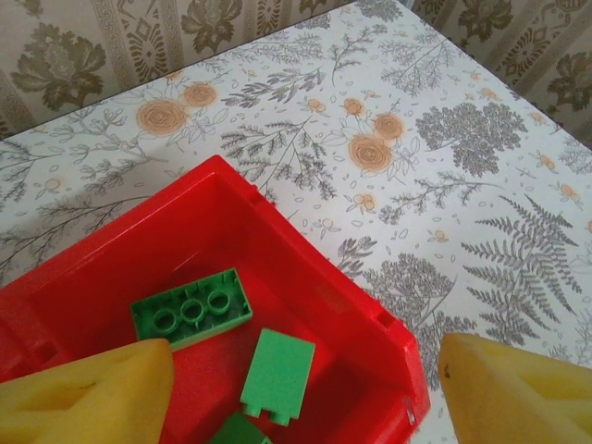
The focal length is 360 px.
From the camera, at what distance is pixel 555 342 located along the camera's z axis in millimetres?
267

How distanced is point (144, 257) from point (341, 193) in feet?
0.529

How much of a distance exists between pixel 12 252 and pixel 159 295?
0.110 meters

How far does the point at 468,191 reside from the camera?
32.1 centimetres

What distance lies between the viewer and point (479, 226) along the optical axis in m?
0.306

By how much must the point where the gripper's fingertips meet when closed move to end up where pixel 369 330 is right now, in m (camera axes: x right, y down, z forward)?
(0.033, 0.019, 0.083)

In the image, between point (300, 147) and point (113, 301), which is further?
point (300, 147)

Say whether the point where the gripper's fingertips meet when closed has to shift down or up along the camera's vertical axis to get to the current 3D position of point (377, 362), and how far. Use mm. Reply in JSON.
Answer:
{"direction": "down", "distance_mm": 40}

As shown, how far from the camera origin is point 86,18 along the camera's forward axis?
0.260 metres

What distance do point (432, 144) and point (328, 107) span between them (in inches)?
4.11

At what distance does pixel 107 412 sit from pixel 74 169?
24.9 centimetres

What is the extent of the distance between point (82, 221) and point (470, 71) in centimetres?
41.6

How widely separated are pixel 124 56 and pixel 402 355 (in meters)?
0.314

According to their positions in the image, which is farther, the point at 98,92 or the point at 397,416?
the point at 98,92

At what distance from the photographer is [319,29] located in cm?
39.4

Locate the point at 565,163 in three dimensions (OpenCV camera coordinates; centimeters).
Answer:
(27.1, -6.0, 36.2)

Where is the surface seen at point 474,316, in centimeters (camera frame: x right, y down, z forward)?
(13.1, 7.0, 26.6)

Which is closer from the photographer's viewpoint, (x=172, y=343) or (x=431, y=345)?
(x=172, y=343)

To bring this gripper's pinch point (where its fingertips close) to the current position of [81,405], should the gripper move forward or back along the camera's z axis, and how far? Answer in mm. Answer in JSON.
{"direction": "back", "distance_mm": 32}

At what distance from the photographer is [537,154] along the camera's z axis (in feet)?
1.184

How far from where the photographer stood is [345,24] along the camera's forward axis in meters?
0.406

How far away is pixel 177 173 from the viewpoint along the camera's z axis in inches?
10.94

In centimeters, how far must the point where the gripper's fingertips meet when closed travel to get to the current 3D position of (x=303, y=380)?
11.1

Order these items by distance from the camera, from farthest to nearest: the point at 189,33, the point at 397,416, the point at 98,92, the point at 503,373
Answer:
the point at 189,33
the point at 98,92
the point at 397,416
the point at 503,373

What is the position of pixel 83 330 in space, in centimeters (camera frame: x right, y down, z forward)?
(-12.0, 6.0, 19.9)

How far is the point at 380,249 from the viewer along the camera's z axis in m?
0.278

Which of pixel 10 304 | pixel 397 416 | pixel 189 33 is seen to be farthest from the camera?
pixel 189 33
